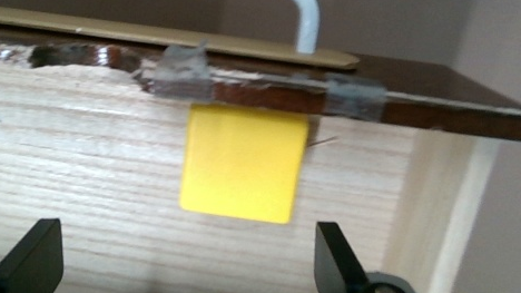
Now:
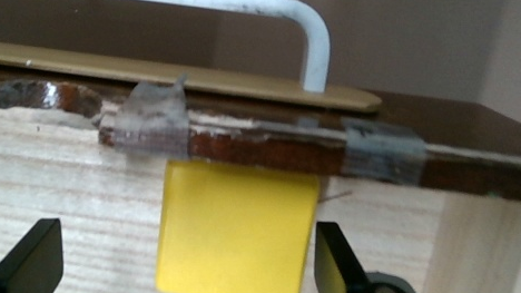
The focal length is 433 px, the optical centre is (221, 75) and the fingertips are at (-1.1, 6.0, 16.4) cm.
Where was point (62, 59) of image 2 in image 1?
[102, 27]
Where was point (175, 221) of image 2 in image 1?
[196, 153]
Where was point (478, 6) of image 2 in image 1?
out of view
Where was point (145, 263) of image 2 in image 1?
[166, 196]
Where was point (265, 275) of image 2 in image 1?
[266, 196]
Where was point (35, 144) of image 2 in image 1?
[74, 97]
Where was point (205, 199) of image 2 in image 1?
[220, 135]
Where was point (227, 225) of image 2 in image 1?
[236, 157]
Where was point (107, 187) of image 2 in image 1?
[135, 134]
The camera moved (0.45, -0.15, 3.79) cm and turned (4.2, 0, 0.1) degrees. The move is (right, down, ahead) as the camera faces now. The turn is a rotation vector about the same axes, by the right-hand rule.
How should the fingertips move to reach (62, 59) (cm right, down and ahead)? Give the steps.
Same point in image 1: (102, 27)
Lens distortion: small
Without the rotation = (102, 27) rotated by (-4.2, 0, -0.1) degrees = (103, 59)
Disparity in x = 103 − 62 = 41 px
Pixels from centre = 103 − 221 = -118 px
Depth = (focal length × move right − pixels from centre × move ahead) ÷ disparity = (433 × 0.45 − (-118) × 3.79) ÷ 41 = (194.85 − (-447.22)) ÷ 41 = 642.07 ÷ 41 = 15.7 cm
Right of the camera = (x − centre x) × depth ÷ focal length = (62 − 221) × 15.7 ÷ 433 = -5.8 cm
Down from the camera = (y − centre y) × depth ÷ focal length = (59 − 75) × 15.7 ÷ 433 = -0.6 cm
From the fingertips = (right, down, depth) − fingertips = (-5.8, -0.6, 15.7) − (-1.1, 6.0, 16.4) = (-4.7, -6.6, -0.7) cm
If I closed now, would that point be between the fingertips? no
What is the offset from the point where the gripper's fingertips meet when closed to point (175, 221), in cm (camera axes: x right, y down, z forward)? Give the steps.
Same point in image 1: (196, 153)
Lens distortion: small
Without the rotation = (196, 153) rotated by (-4.2, 0, -0.1) degrees = (196, 186)
Disparity in y = 186 − 221 = -35 px
Pixels from centre = 186 − 75 = 111 px
Depth = (focal length × move down − pixels from centre × move ahead) ÷ disparity = (433 × (-0.15) − 111 × 3.79) ÷ (-35) = (-64.95 − 420.69) ÷ (-35) = -485.64 ÷ (-35) = 13.9 cm
Right of the camera = (x − centre x) × depth ÷ focal length = (175 − 221) × 13.9 ÷ 433 = -1.5 cm
Down from the camera = (y − centre y) × depth ÷ focal length = (221 − 75) × 13.9 ÷ 433 = 4.7 cm
From the fingertips = (right, down, depth) − fingertips = (-1.5, 4.7, 13.9) − (-1.1, 6.0, 16.4) = (-0.4, -1.3, -2.5) cm
If I closed now, would that point be between the fingertips? maybe
